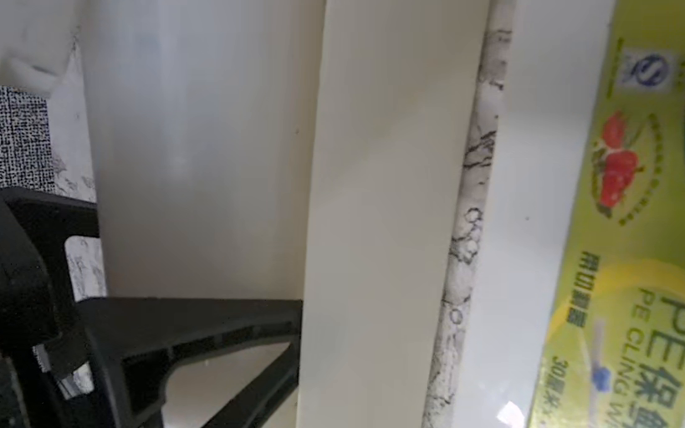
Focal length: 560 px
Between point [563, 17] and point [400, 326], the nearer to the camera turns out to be point [563, 17].
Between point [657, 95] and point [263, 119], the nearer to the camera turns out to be point [657, 95].
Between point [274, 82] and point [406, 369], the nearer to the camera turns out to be point [274, 82].
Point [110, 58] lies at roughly 13 centimetres from the camera.
